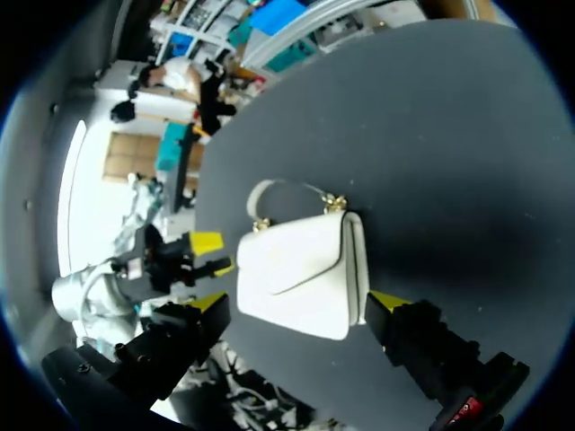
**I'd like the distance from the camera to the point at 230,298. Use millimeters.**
436 millimeters

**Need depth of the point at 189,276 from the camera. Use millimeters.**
276 millimeters

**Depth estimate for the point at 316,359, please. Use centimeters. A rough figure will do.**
24 centimeters

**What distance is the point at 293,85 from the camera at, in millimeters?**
316 millimeters

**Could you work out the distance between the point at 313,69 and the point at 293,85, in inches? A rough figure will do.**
2 inches

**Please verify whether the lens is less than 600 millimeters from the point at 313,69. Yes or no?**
Yes

